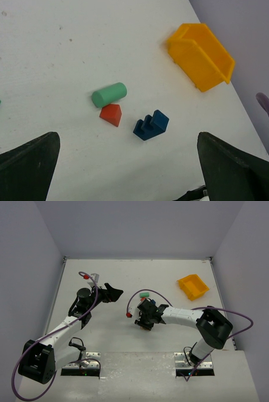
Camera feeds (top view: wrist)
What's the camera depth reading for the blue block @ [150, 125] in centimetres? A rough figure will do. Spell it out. Forty centimetres
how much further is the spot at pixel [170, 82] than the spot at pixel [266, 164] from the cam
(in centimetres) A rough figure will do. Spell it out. Forty-eight centimetres
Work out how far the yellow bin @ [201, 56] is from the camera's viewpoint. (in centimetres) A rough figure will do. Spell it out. Fifty-seven centimetres
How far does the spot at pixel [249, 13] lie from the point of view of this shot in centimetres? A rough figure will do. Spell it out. Seventy-five centimetres
